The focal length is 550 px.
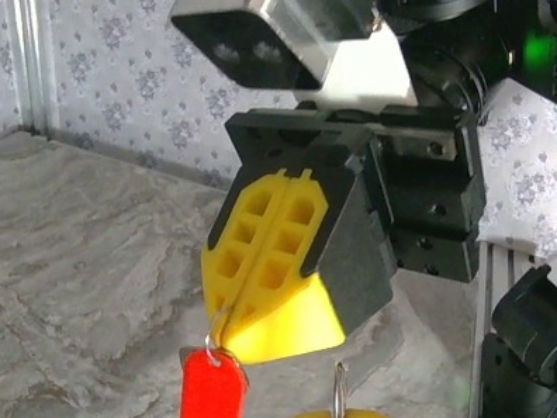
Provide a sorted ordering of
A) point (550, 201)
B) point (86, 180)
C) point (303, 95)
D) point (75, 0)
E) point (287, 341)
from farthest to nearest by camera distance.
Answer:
point (75, 0), point (86, 180), point (550, 201), point (303, 95), point (287, 341)

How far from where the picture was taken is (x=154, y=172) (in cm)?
83.0

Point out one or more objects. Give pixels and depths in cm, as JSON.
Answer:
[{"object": "red key", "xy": [211, 400], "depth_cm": 17.9}]

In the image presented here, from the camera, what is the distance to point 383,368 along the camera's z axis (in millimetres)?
541

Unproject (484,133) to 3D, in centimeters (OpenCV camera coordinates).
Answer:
(27.4, -10.1, 71.9)

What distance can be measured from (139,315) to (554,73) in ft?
1.480

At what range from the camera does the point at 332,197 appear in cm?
18.0

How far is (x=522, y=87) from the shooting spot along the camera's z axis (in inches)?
26.68

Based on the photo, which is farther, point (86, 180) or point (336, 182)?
point (86, 180)

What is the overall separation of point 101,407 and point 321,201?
369 millimetres

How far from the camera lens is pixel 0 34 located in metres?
0.850

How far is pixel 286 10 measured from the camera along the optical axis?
160 mm

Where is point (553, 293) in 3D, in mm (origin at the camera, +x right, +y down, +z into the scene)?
(225, 69, 430)

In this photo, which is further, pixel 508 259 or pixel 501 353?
pixel 508 259

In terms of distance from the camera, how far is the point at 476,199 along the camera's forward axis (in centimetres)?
19.5

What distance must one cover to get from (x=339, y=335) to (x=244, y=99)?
67.3 centimetres

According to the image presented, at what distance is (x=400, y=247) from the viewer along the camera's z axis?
0.217 metres
